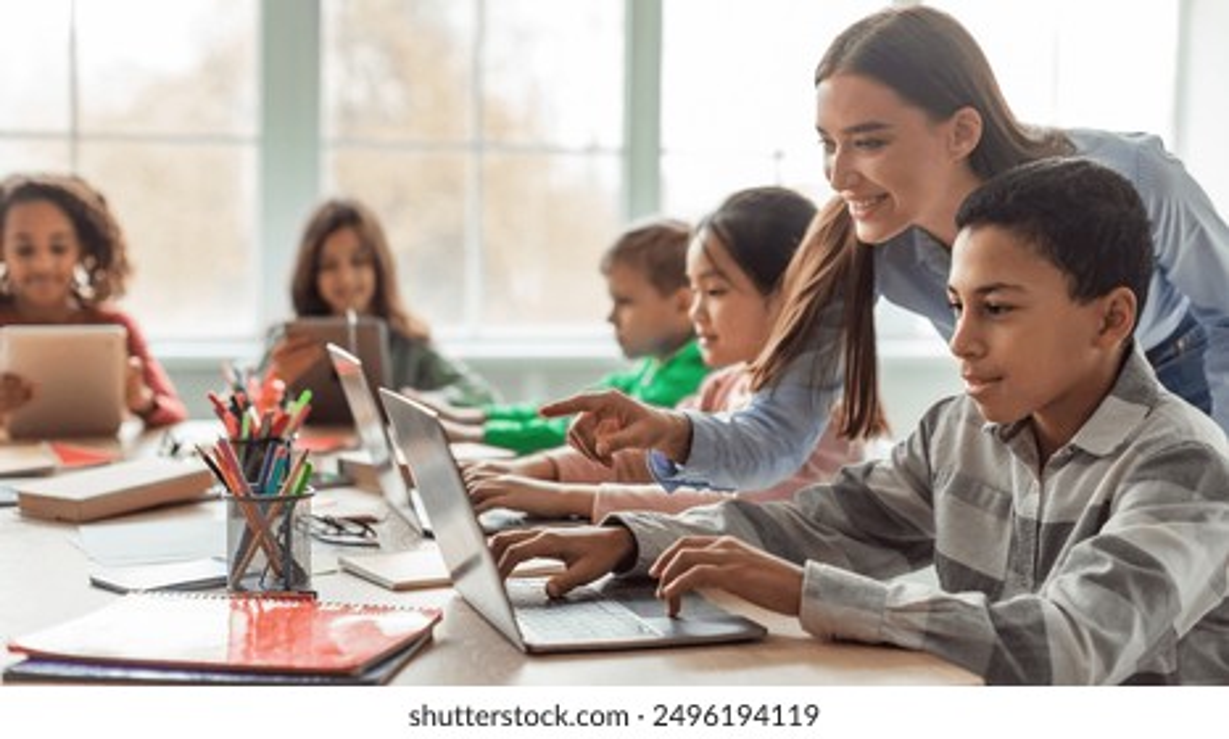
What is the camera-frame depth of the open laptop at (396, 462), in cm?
334.4
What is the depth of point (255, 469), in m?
2.661
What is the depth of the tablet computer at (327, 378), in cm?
435.4
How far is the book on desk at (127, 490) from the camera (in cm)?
327.9
